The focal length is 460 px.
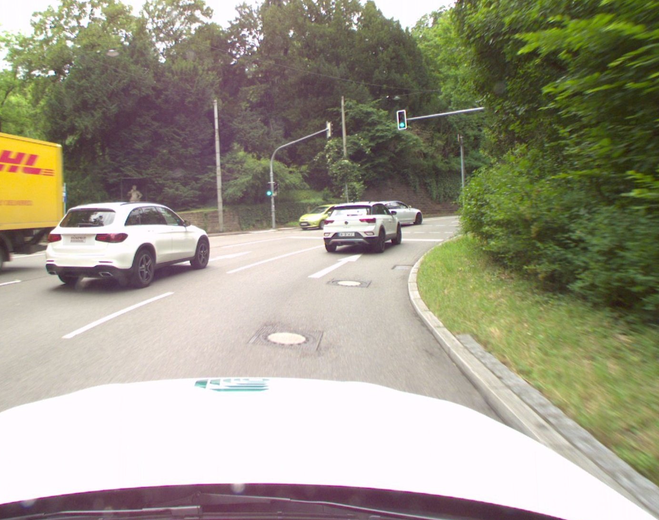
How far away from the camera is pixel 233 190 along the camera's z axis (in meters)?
30.9

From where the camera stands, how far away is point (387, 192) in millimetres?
39506

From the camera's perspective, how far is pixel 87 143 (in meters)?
31.5

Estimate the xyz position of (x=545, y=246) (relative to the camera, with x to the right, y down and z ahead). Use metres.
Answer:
(2.47, -0.21, 6.24)

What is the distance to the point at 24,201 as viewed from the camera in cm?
981

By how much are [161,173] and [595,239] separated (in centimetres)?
3113

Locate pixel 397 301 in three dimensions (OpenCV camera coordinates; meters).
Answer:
(0.98, 0.62, 7.82)

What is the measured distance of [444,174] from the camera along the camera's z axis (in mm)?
42418

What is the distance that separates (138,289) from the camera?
8073 mm

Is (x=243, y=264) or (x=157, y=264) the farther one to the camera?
(x=243, y=264)

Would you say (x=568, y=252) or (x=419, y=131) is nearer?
(x=568, y=252)

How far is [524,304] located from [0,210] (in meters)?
10.1

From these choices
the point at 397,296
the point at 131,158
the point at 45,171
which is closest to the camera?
the point at 397,296

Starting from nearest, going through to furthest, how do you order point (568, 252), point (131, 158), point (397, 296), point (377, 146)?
point (568, 252), point (397, 296), point (131, 158), point (377, 146)

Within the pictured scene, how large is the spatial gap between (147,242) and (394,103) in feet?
117

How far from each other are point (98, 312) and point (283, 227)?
2627cm

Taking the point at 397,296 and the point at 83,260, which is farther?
the point at 397,296

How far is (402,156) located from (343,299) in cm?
3495

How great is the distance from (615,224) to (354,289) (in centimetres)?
434

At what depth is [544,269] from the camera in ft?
20.9

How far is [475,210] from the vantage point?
886 cm

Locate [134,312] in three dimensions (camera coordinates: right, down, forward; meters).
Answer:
(-2.84, 0.79, 6.44)

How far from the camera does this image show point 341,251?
15162 millimetres
